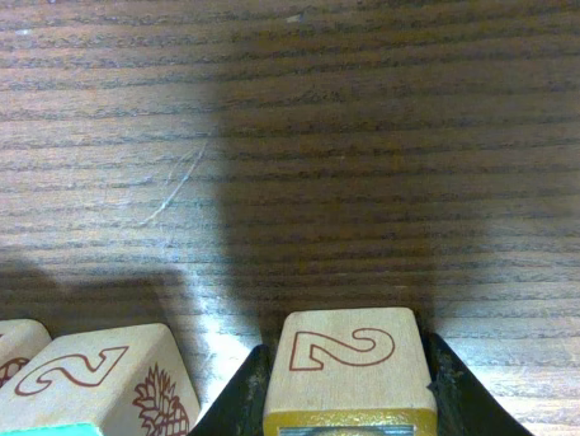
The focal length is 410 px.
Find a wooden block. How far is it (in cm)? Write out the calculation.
Location: (349, 398)
Endpoints: (270, 382), (429, 382)
Span in the image = 429 - 270 = 159 px
Physical span ~ 2.9 cm
Depth = focal length * physical span / span in the image = 410 * 2.9 / 159 = 7.5 cm
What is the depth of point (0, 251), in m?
0.09
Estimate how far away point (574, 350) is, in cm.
9.7
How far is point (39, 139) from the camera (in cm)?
8.3
